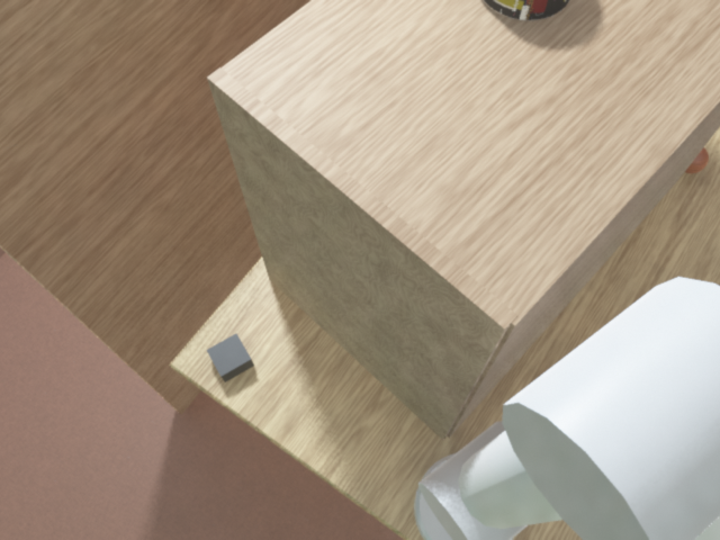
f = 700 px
* **pixel <379, 530>/the block seen at <230, 358> closer to camera:** The block seen at <230, 358>.
* **pixel <516, 178> distance to camera:** 521 mm.
* **pixel <277, 263> distance from viewpoint:** 830 mm.
* **sensor-to-pixel <108, 383> distance:** 1764 mm.
* **the block seen at <230, 358> ↔ pixel <516, 178> distance:** 466 mm.
